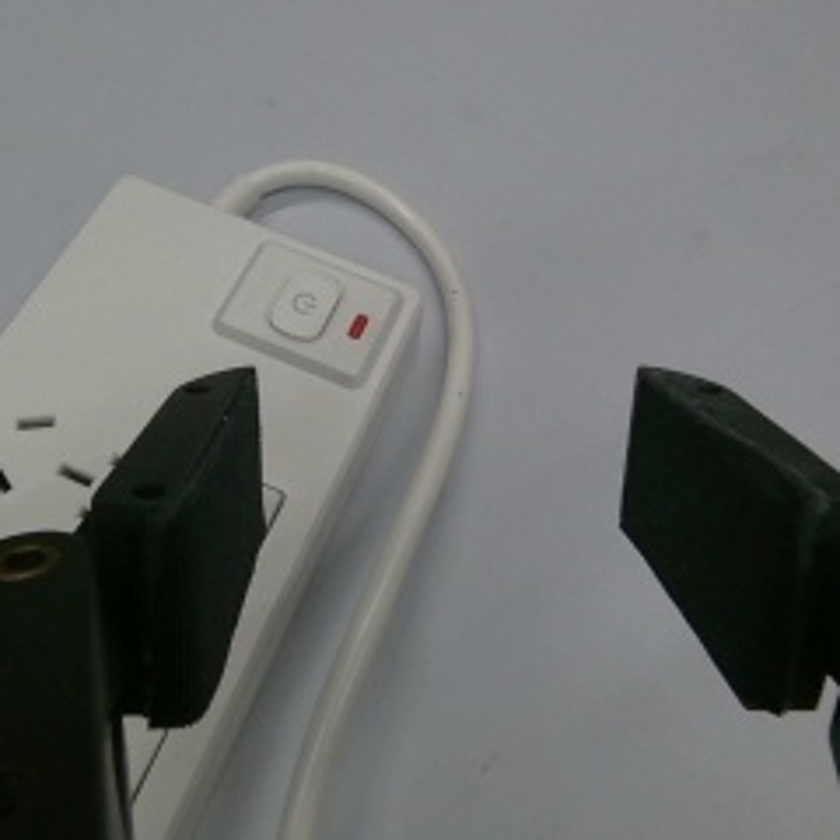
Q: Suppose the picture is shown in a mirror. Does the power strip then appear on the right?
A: Yes.
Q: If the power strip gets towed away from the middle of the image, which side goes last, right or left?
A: Right.
